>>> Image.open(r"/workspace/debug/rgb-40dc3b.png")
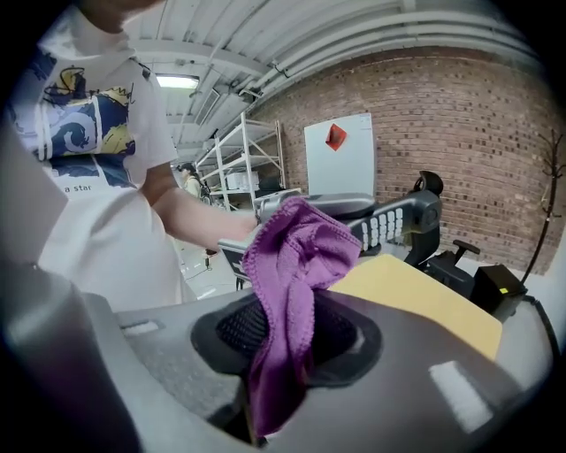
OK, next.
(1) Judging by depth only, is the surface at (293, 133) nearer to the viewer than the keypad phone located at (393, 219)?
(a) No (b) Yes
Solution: (a) No
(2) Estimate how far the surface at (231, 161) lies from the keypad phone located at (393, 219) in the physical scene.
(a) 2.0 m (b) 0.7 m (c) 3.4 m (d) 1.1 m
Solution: (c) 3.4 m
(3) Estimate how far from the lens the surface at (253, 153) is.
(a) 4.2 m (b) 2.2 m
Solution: (b) 2.2 m
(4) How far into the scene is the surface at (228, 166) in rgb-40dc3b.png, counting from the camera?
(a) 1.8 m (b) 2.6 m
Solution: (a) 1.8 m
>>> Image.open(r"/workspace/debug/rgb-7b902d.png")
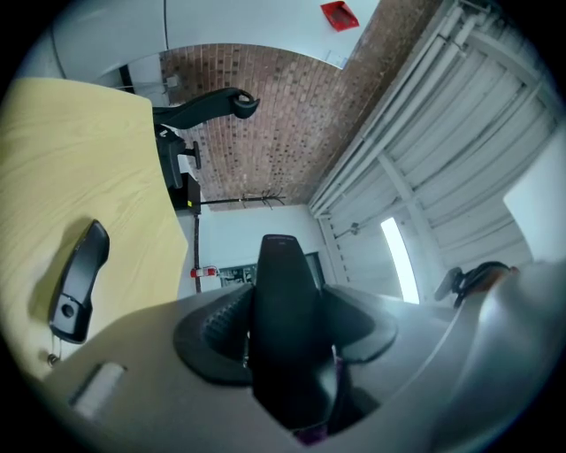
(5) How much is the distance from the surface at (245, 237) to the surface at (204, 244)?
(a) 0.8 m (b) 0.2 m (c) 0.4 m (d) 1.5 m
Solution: (a) 0.8 m
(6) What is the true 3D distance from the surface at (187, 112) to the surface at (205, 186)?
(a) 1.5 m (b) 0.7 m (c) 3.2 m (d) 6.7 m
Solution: (a) 1.5 m
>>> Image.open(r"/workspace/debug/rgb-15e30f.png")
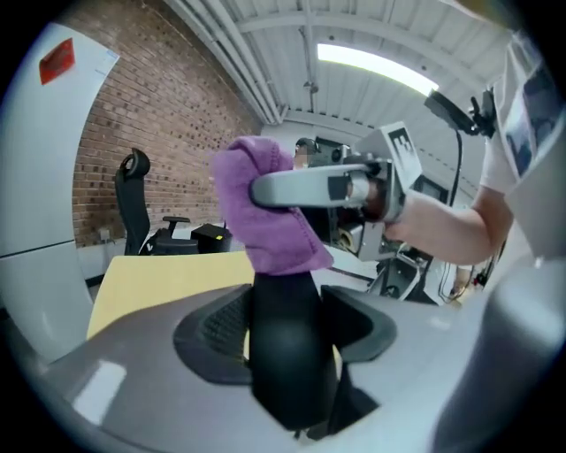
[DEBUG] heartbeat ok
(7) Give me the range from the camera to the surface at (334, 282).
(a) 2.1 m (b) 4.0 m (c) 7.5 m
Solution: (a) 2.1 m
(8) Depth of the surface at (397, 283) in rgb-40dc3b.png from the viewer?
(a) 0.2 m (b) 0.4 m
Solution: (b) 0.4 m
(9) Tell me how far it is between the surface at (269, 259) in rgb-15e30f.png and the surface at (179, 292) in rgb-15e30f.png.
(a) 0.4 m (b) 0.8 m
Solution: (a) 0.4 m
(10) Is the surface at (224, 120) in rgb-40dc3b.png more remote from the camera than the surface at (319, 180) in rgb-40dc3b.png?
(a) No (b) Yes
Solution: (b) Yes
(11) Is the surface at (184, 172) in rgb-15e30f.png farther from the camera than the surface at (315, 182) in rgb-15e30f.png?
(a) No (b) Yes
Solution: (b) Yes
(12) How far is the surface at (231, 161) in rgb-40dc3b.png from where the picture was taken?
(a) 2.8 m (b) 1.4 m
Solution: (a) 2.8 m
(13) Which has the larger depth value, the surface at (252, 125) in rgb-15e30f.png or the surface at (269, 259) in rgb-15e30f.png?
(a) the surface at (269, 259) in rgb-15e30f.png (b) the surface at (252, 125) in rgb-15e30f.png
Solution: (b) the surface at (252, 125) in rgb-15e30f.png
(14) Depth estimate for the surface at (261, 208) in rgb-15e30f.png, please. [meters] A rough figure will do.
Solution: 0.1 m
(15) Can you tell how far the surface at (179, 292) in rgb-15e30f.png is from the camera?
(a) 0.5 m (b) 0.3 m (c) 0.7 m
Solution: (b) 0.3 m
